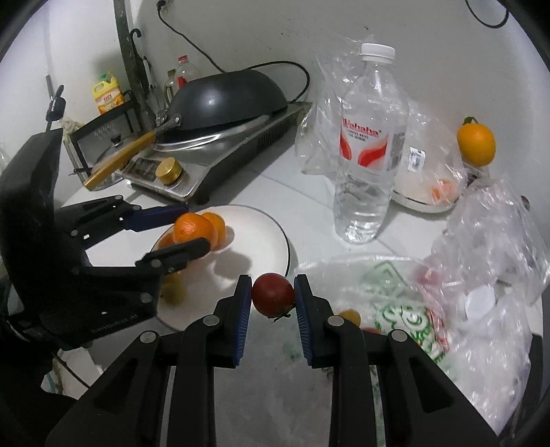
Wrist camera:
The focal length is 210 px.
[request] I'd like the distance from the camera to the small red tomato at x=273, y=294. Give it in centimeters. Digits only.
[reply] 10.8
[request] Of the spot at pixel x=225, y=116 and the spot at pixel x=245, y=367, is the latter farther from the camera?
[reply] No
[request] Depth estimate for the printed plastic bag at x=395, y=309, please. Give it in centimeters. Digits only.
[reply] 18.4
